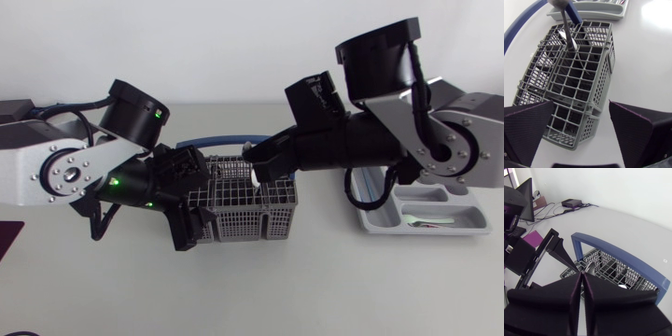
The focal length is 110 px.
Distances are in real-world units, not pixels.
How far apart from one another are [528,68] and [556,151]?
0.706 ft

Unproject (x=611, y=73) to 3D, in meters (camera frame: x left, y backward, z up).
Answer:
(-0.058, -0.260, 0.027)

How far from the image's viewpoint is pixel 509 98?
34.2 cm

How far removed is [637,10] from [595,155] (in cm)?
52.7

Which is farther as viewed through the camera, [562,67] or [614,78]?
[614,78]

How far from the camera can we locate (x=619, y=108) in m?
0.082

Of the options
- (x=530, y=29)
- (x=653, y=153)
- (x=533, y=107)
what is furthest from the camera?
(x=530, y=29)

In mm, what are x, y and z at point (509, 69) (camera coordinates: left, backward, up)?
(384, -414, 63)

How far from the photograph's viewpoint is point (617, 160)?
7.31 inches

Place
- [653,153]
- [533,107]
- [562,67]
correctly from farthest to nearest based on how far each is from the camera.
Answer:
[562,67] → [533,107] → [653,153]

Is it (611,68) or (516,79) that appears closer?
(611,68)

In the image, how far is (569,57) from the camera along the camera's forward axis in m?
0.183

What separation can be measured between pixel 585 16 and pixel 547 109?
0.398 meters

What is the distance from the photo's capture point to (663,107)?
0.654ft

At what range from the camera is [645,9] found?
0.323 meters

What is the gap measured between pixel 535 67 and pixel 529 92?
0.049 meters

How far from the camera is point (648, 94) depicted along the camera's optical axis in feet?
0.722

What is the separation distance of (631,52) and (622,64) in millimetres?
47

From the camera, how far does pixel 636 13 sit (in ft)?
1.065

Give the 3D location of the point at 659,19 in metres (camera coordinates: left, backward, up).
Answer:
(-0.284, -0.285, 0.243)

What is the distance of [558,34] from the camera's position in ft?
0.644

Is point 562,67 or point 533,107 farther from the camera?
point 562,67

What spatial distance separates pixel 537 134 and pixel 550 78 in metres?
0.111
